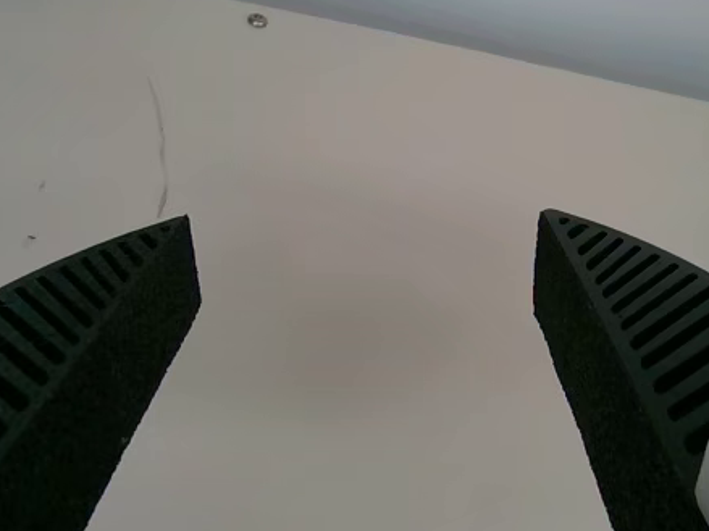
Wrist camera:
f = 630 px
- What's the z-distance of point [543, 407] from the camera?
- Point [543, 407] has a depth from the camera of 33.8 centimetres.
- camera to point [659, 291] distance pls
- The depth of point [659, 291] is 10.0 centimetres.
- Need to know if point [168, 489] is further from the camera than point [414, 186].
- No
